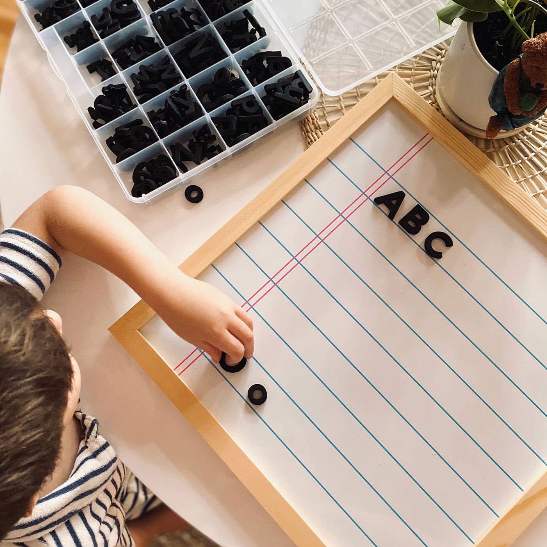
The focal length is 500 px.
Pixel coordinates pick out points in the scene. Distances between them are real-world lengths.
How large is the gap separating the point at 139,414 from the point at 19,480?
148 millimetres

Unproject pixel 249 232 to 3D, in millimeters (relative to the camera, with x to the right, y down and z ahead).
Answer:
(-31, -52, 628)

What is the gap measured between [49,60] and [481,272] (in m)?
0.64

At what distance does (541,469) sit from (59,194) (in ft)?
2.14

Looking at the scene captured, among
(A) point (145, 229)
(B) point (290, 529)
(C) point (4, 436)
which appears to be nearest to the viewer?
(C) point (4, 436)

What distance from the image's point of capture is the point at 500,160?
638 mm

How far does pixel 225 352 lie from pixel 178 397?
79mm

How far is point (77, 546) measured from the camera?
0.61 m

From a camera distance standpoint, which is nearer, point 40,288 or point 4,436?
point 4,436

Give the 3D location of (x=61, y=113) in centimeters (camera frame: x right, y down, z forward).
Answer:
(-29, -22, 69)

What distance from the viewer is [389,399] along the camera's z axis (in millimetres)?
574

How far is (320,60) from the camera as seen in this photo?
2.27 ft

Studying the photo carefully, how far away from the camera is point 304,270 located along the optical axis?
61 cm

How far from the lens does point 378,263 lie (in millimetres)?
608

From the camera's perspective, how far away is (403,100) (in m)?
0.63

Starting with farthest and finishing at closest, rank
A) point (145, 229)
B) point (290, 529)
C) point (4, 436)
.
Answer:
point (145, 229), point (290, 529), point (4, 436)

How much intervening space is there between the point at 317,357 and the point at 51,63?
1.77 ft

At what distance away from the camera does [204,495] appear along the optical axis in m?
0.58

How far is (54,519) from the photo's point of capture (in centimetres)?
60

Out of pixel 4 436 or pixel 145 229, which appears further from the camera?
pixel 145 229

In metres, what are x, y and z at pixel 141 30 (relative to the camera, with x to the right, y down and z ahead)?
(-0.18, -0.34, 0.70)

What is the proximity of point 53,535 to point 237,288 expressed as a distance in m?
0.38

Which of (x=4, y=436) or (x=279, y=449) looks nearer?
(x=4, y=436)
